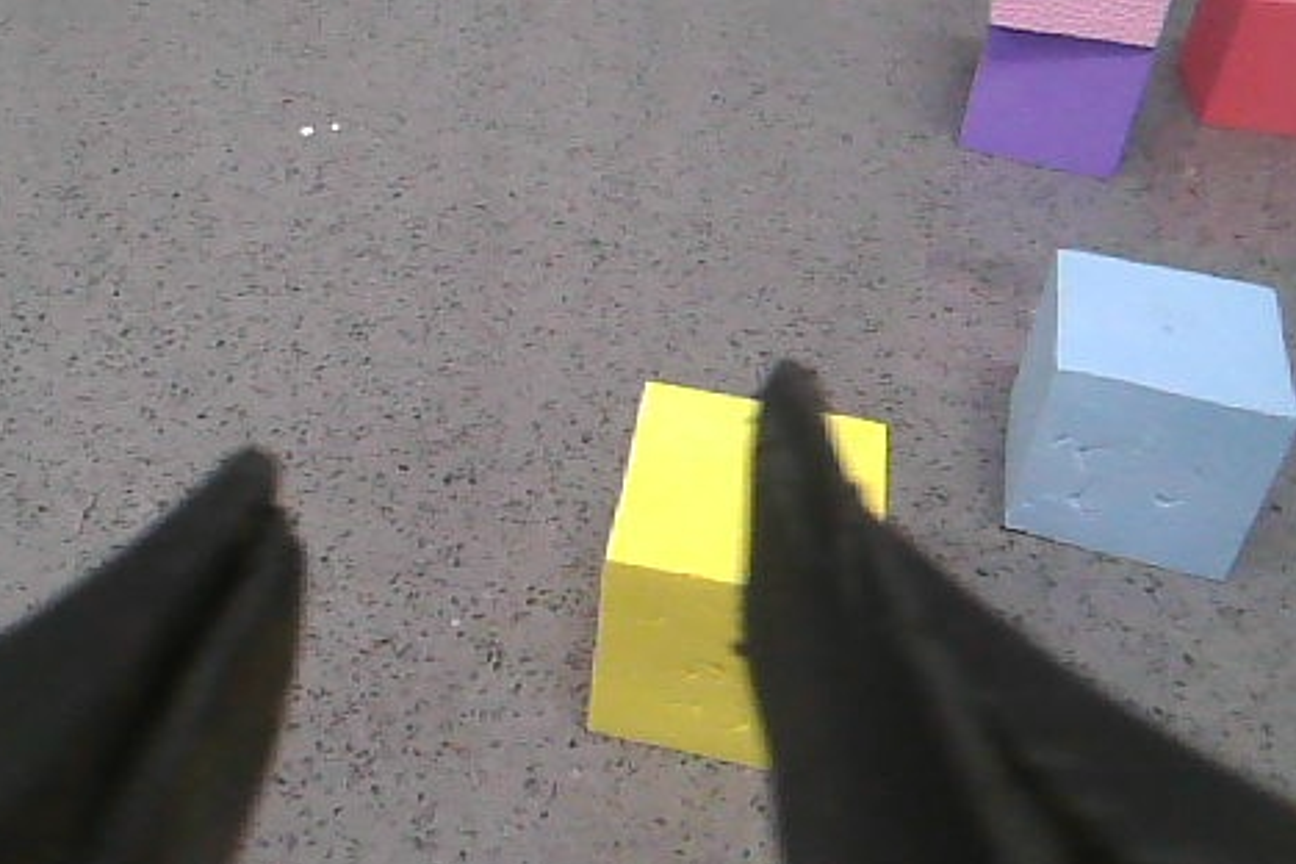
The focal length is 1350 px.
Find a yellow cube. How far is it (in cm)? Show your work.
Position in the image: (702, 571)
Endpoints: (678, 386), (678, 749)
Span in pixels = 749 − 386 = 363 px
Real span ≈ 8.5 cm
Distance from the camera = focal length × real span ÷ span in pixels = 1350 × 8.5 ÷ 363 = 31.6 cm
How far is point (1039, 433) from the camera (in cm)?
36.9
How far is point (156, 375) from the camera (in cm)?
42.7
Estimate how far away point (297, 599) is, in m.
0.11
